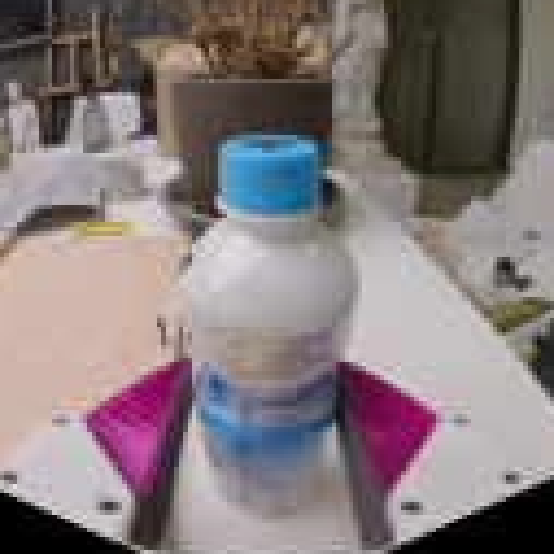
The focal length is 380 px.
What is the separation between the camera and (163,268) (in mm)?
424

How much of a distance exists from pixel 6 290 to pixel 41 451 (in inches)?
14.85

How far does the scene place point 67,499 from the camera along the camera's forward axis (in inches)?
2.58

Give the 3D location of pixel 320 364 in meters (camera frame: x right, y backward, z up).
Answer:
(0.014, -0.118, -0.028)

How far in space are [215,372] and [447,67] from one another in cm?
352.4

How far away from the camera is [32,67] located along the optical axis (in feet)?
6.223

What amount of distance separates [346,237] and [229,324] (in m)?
0.420

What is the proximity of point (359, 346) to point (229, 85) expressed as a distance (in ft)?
1.005

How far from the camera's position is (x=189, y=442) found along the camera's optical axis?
242 mm

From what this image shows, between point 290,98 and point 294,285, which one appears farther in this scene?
point 290,98

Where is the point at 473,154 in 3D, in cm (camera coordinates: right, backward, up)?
(194.6, -324.7, 112.9)

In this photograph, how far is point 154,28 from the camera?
6.315 ft

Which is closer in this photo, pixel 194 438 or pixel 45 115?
pixel 194 438

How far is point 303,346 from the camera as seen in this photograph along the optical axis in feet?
0.368

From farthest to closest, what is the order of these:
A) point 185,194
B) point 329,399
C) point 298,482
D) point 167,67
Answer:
point 167,67, point 185,194, point 298,482, point 329,399

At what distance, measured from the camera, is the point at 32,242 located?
0.460 metres

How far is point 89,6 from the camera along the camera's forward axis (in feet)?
5.792

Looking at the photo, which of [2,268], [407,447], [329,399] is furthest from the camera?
[2,268]

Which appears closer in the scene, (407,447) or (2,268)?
(407,447)

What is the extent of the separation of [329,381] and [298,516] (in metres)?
0.129

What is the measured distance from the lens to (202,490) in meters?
0.210

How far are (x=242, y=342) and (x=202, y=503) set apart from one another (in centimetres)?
15.6

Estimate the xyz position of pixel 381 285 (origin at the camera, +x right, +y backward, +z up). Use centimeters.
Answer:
(11.6, -41.2, -1.2)
